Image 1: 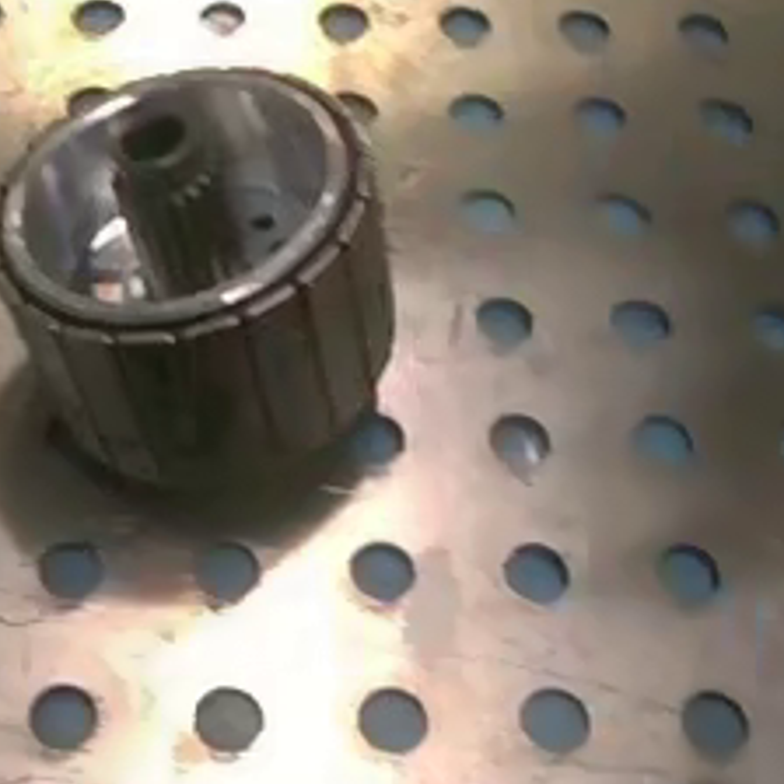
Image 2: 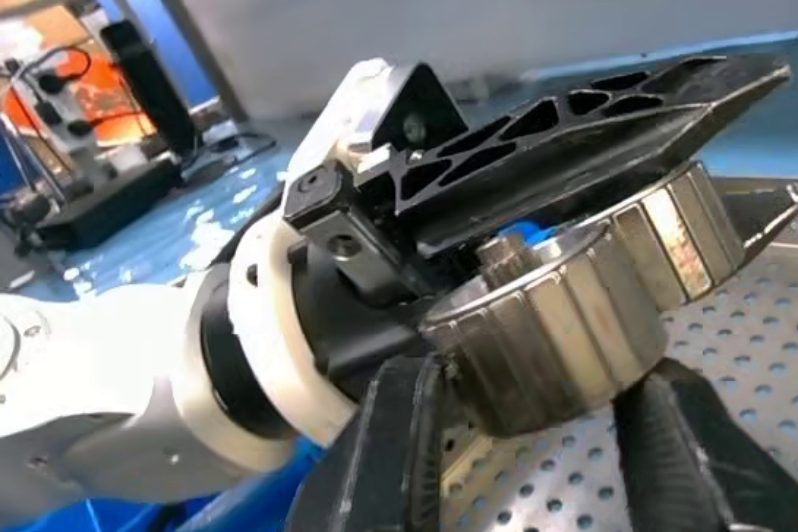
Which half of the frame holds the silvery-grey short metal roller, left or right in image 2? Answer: right
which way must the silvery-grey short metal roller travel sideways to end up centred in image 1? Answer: right
